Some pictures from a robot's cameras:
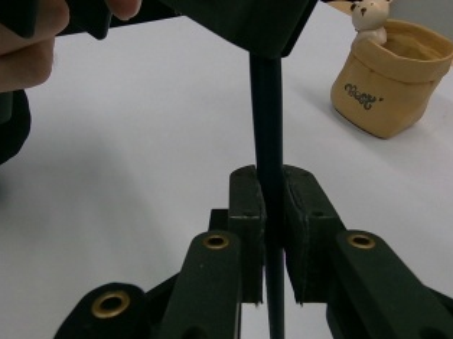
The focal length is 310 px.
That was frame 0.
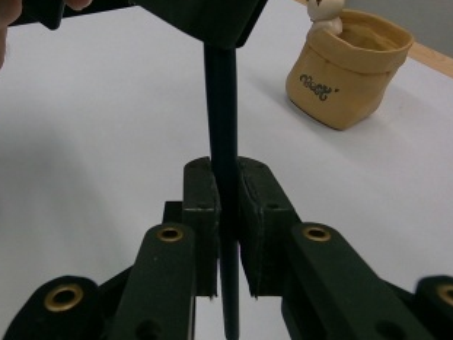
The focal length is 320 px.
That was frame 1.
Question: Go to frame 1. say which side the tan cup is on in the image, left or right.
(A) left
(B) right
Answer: B

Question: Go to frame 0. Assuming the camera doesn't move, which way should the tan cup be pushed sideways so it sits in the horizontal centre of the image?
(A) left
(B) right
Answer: A

